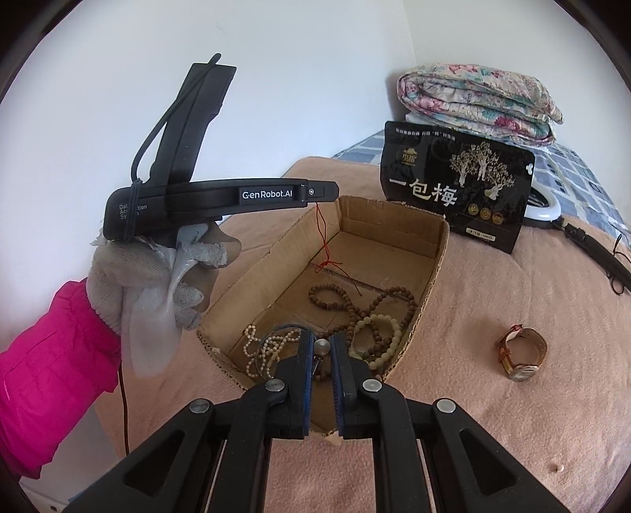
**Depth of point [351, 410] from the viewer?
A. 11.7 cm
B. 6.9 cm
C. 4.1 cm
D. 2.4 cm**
B

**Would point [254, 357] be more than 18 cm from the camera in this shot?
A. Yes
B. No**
A

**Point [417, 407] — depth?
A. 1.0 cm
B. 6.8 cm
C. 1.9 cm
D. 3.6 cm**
B

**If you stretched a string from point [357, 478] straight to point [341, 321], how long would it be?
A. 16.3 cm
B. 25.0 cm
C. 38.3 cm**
A

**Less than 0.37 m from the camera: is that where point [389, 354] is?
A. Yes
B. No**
A

